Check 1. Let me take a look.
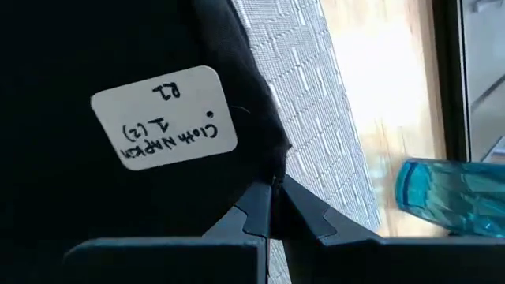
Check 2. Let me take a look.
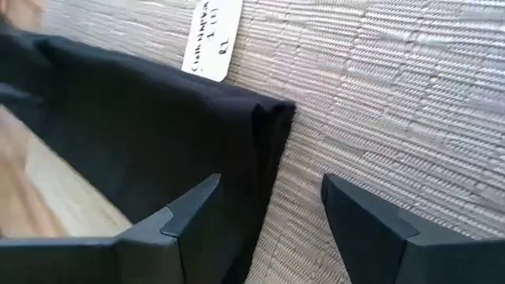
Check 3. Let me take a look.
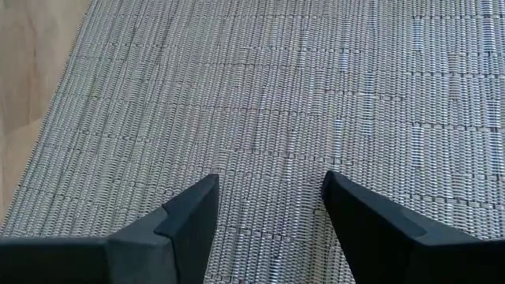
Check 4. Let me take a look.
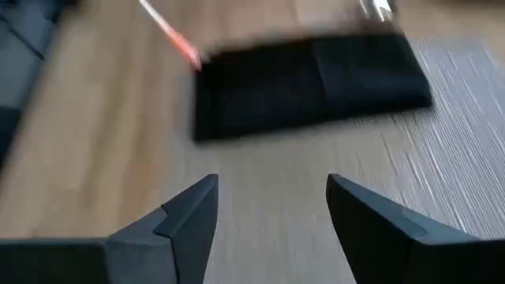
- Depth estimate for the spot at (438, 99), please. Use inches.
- 10.4 in.
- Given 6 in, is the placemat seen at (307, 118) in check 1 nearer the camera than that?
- No.
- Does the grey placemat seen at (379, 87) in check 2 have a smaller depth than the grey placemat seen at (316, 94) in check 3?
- Yes.
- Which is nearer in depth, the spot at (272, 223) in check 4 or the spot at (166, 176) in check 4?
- The spot at (272, 223) in check 4.
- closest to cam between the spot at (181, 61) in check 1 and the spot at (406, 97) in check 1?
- The spot at (181, 61) in check 1.
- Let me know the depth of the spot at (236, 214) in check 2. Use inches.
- 5.5 in.
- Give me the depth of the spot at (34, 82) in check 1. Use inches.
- 4.4 in.
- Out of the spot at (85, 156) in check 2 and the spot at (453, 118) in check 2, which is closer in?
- The spot at (453, 118) in check 2.
